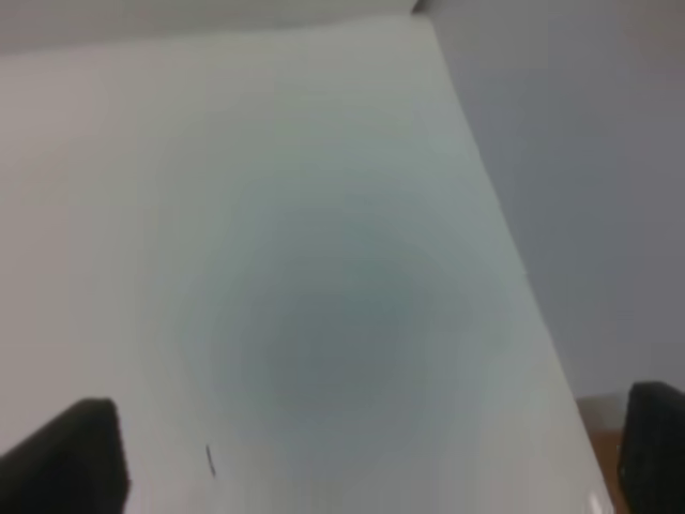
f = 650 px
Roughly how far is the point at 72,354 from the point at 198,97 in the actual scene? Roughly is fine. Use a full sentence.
The 3D distance between the point at 72,354 and the point at 198,97 comes to 220 mm.
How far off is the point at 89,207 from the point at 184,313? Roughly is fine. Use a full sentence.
The Euclidean distance from the point at 184,313 to the point at 89,207 measures 104 mm.
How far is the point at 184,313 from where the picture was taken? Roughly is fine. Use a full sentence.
The scene depth at the point at 184,313 is 463 mm.
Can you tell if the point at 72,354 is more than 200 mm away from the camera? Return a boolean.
true
